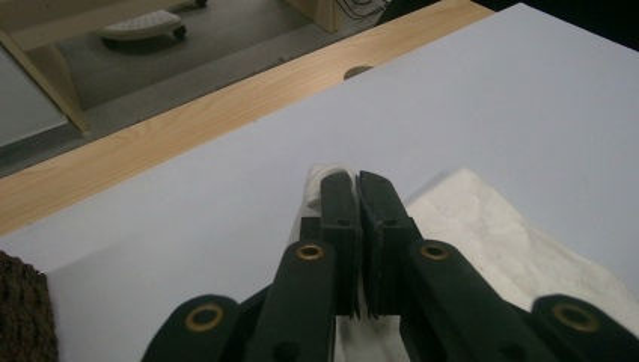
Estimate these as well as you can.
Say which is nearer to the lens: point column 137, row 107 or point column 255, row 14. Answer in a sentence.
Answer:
The nearer one is point column 137, row 107.
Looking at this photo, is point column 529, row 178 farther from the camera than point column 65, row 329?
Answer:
Yes.
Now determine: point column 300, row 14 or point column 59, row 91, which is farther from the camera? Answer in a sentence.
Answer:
It's point column 300, row 14.
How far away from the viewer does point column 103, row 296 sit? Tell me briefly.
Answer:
0.218 m.
